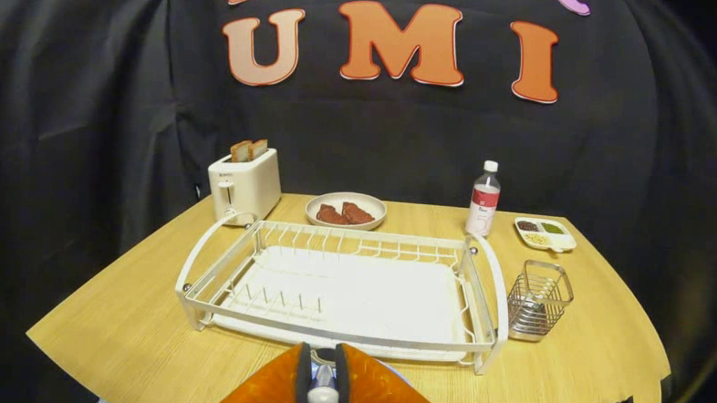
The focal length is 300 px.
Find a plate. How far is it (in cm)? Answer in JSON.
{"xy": [367, 201], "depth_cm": 77.5}
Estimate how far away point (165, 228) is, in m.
0.657
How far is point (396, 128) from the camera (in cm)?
79.9
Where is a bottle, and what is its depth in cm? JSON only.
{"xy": [483, 200], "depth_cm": 55.8}
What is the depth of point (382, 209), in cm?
73.1
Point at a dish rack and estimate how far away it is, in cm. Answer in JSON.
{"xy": [322, 286], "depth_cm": 46.4}
